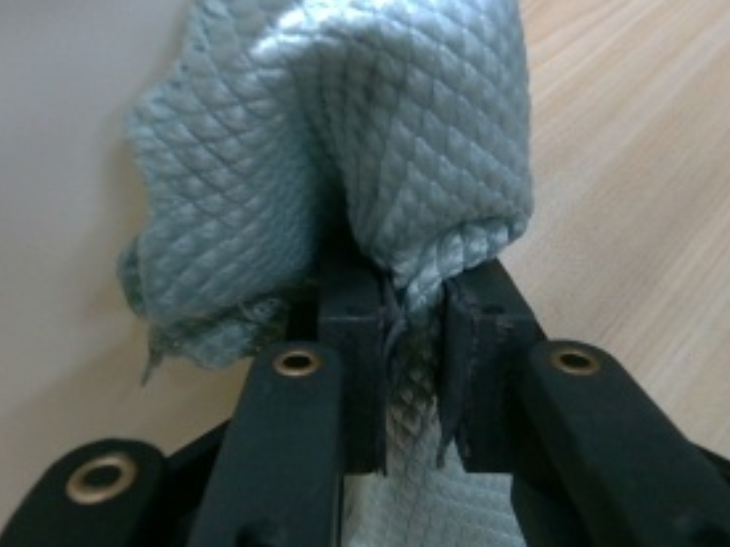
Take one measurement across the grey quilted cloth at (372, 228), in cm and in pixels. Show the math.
Physical span ≈ 5.7 cm
Edge pixels: (146, 228), (522, 228)
Span in pixels = 522 - 146 = 376 px
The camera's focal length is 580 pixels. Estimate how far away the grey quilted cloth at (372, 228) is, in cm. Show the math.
Distance = focal length * physical span / span in pixels = 580 * 5.7 / 376 = 8.8 cm
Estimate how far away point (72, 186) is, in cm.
7.8
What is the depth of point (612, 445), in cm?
5.5
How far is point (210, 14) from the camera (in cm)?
7.5
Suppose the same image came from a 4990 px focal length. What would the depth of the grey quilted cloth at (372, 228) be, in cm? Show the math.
Distance = focal length * physical span / span in pixels = 4990 * 5.7 / 376 = 75.6 cm
